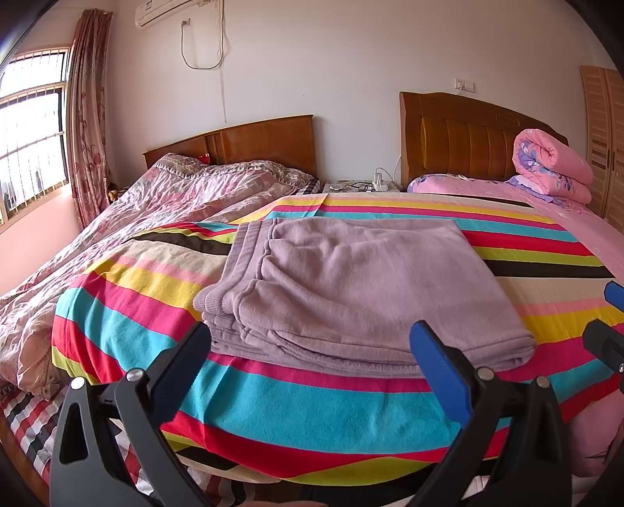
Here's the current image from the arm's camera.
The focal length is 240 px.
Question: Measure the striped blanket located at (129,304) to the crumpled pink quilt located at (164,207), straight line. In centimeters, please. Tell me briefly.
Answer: Roughly 126.7 cm.

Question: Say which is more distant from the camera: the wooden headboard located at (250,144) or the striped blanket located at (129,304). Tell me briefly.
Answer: The wooden headboard, by depth.

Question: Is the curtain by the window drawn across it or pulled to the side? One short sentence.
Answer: The curtain is pulled to the side.

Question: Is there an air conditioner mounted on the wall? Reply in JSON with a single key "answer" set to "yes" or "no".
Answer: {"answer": "yes"}

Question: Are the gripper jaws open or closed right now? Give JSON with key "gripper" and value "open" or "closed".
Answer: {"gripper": "open"}

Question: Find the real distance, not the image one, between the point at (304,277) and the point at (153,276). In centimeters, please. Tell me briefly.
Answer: approx 24.8 cm

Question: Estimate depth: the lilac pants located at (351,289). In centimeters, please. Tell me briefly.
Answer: Approximately 22.7 cm.

